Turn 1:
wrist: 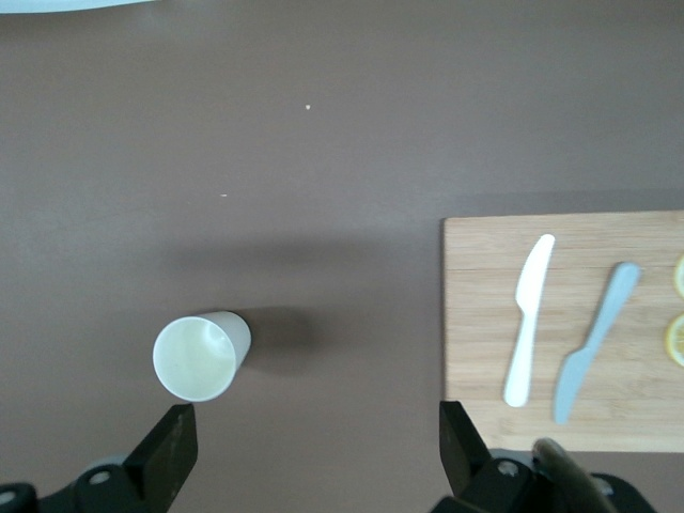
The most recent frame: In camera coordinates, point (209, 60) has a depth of 16.9 inches.
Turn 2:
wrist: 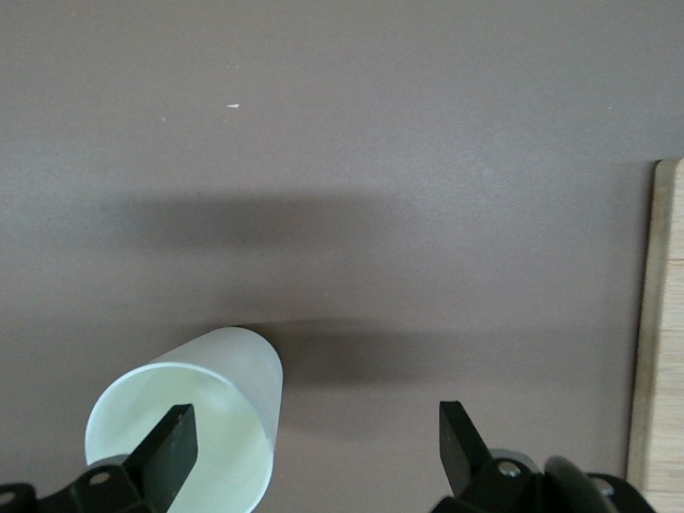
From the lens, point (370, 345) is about 9.4 inches away.
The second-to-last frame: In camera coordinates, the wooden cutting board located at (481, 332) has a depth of 16.2 inches.
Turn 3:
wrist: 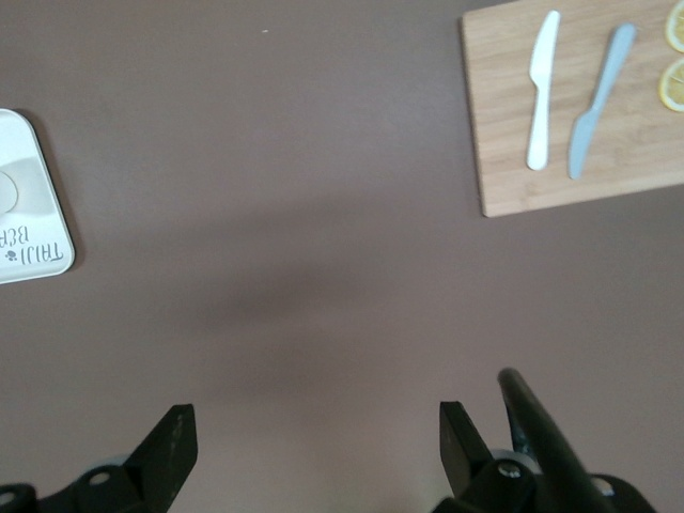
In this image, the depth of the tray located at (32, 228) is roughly 22.1 inches.
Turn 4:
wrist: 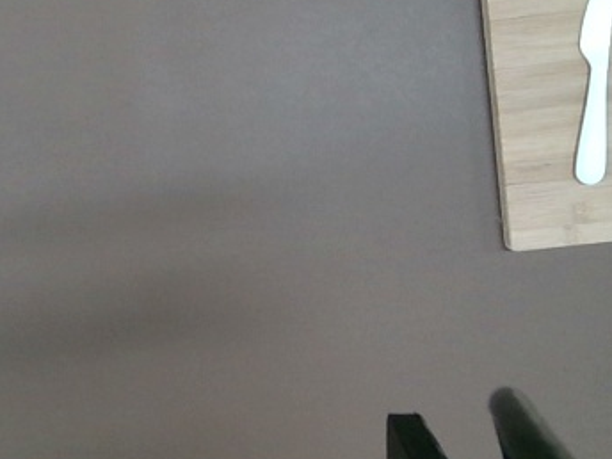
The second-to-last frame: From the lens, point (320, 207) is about 21.2 inches away.
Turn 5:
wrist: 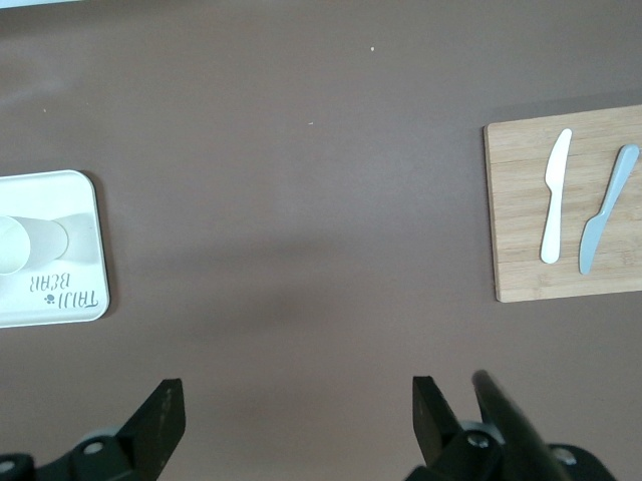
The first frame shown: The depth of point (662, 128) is 15.7 inches.
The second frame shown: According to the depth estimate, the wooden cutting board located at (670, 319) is 8.5 inches from the camera.
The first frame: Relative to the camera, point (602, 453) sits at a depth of 16.6 inches.
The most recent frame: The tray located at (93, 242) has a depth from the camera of 22.1 inches.
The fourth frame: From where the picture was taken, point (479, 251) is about 23.4 inches away.
